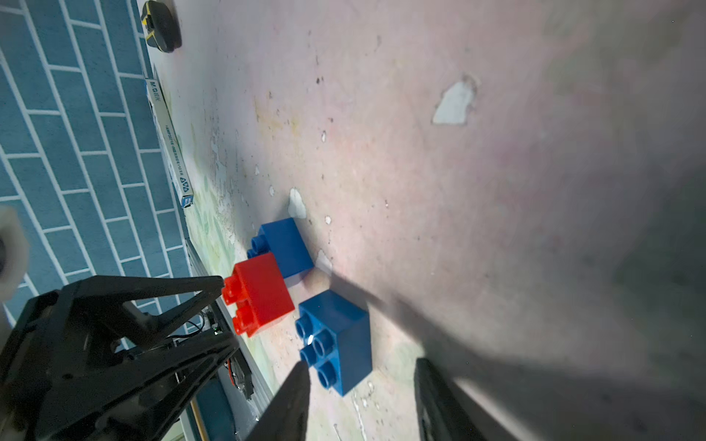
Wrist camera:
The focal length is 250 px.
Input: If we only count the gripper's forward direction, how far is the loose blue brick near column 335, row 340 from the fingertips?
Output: 0.007 metres from the fingertips.
